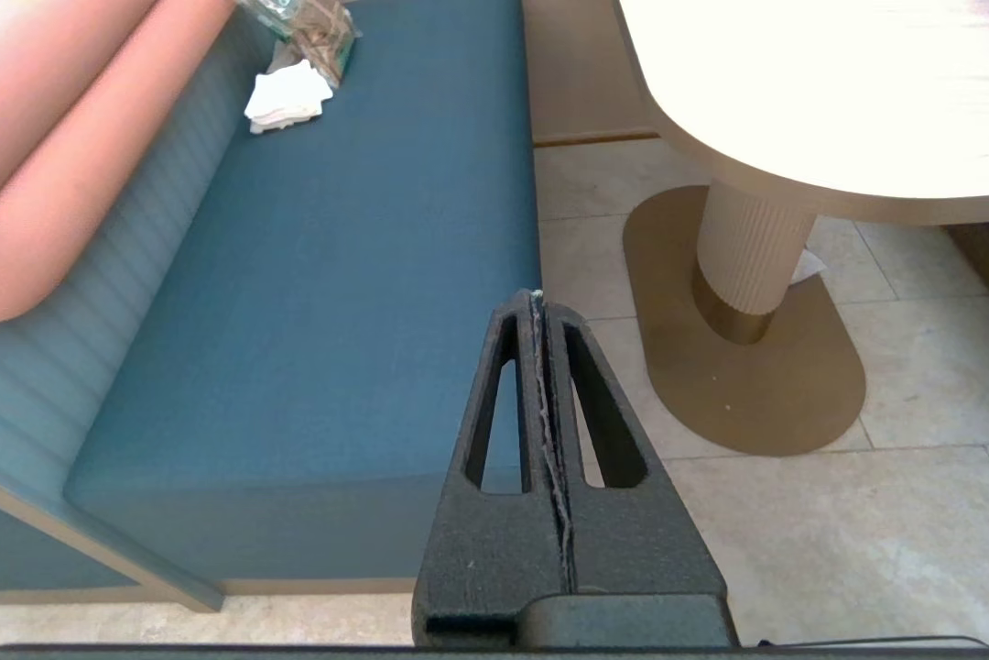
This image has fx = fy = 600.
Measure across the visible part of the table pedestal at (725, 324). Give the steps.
True size ≈ 40.1 cm
Edges: (645, 351), (827, 292)
Size in pixels = √((827 - 645)² + (351 - 292)²) = 191 px
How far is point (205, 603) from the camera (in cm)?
90.7
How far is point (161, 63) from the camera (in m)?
0.79
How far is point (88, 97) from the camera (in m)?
0.68
